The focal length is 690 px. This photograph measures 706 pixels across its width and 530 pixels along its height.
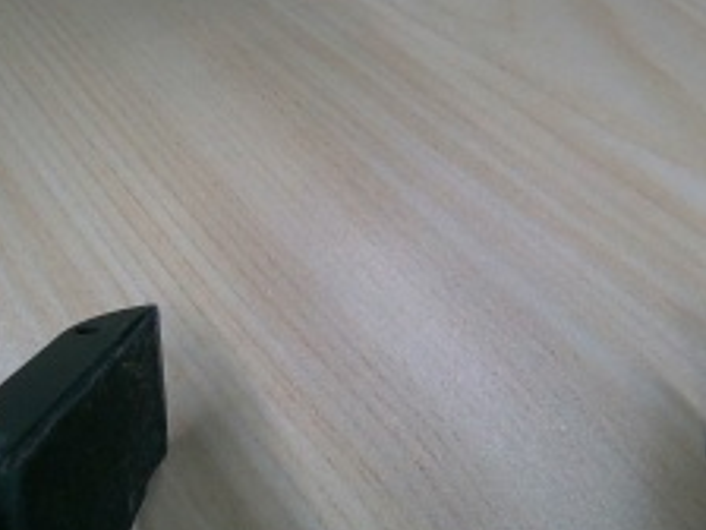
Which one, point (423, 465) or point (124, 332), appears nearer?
point (124, 332)

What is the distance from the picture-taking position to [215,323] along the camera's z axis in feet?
0.378

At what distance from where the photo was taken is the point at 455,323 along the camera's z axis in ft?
0.374

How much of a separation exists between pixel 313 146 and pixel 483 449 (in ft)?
0.215

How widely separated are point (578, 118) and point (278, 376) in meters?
0.078

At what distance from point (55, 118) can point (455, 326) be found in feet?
0.295

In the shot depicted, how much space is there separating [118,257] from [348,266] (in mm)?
41

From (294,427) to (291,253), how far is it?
0.104 feet

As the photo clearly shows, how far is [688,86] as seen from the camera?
0.140 metres

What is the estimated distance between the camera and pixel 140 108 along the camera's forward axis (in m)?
0.140

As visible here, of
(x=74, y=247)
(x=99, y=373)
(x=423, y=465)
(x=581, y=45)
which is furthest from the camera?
(x=581, y=45)

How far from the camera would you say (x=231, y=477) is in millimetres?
102

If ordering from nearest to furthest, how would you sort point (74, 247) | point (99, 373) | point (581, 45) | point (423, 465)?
point (99, 373)
point (423, 465)
point (74, 247)
point (581, 45)

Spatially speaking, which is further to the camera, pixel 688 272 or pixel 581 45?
pixel 581 45

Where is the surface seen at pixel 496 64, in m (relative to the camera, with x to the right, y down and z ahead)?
(0.030, -0.042, 0.144)

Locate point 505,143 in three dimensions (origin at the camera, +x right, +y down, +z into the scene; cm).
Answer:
(3.0, -2.3, 13.3)

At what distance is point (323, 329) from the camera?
0.374 feet

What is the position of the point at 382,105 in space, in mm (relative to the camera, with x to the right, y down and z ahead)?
(6, -32, 139)

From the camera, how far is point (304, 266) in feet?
0.395

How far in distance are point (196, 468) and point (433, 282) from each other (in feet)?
0.161

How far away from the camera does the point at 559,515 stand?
0.098 meters

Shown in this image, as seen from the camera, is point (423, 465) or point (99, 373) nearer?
point (99, 373)

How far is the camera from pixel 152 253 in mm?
123
